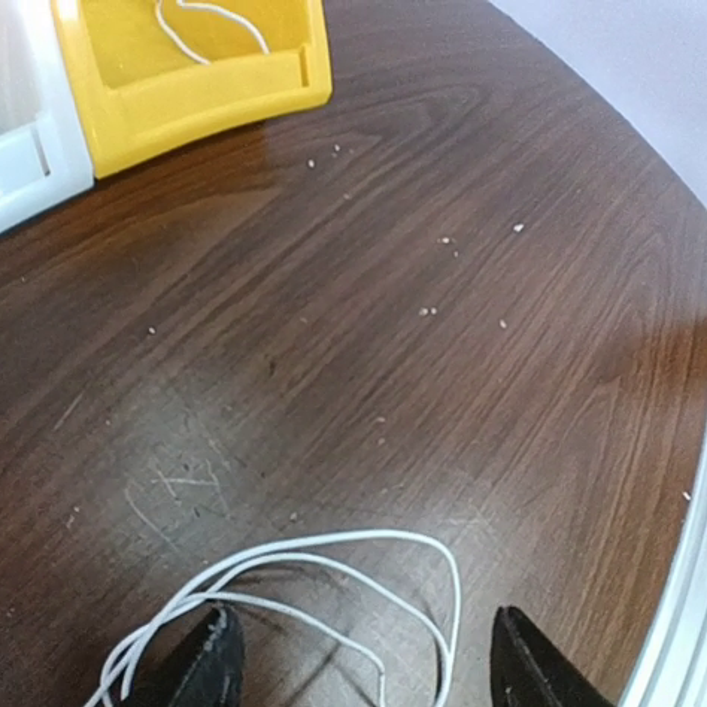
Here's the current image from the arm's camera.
Gripper direction (vertical, image) to get closer to the yellow plastic bin at [148, 100]: up.
Direction to move the gripper sideways, away from the yellow plastic bin at [148, 100]: right.
